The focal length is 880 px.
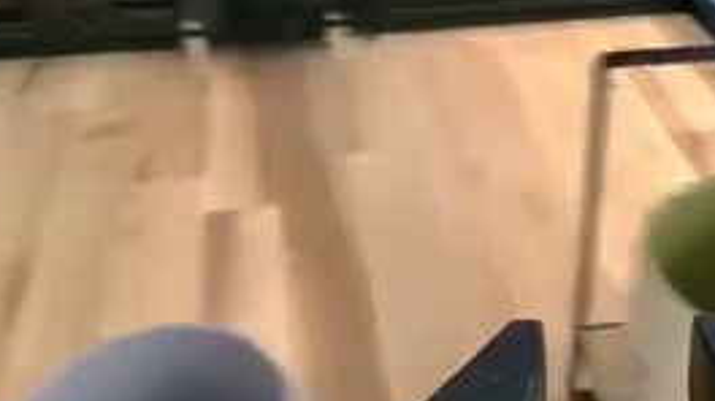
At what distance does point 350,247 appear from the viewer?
0.52m

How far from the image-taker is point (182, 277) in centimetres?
50.3

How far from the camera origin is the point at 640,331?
0.29m

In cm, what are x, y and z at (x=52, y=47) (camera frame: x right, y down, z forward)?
(-22.5, -11.6, 72.4)

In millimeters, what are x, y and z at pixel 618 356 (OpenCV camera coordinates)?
(98, 59, 317)

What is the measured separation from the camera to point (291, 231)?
0.53 m

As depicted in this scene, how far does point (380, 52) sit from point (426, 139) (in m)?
0.13

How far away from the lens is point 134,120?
0.64 meters

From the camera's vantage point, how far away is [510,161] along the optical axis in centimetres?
57.4

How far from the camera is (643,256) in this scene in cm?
28.8

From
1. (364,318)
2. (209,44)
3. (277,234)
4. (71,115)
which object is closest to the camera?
(364,318)

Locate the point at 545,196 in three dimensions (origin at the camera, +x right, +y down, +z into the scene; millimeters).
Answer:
(119, -3, 541)

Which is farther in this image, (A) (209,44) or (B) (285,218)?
(A) (209,44)

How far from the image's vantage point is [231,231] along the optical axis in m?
0.53

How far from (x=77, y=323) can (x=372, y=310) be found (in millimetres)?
148

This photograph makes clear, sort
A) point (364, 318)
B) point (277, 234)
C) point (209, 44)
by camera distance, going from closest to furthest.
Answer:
point (364, 318)
point (277, 234)
point (209, 44)

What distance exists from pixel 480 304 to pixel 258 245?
135 mm

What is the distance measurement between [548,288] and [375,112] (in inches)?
8.43

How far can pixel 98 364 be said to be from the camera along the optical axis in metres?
0.32

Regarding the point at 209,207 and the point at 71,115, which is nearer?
the point at 209,207

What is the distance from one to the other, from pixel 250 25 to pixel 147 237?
0.814 ft

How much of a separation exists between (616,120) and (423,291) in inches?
8.71
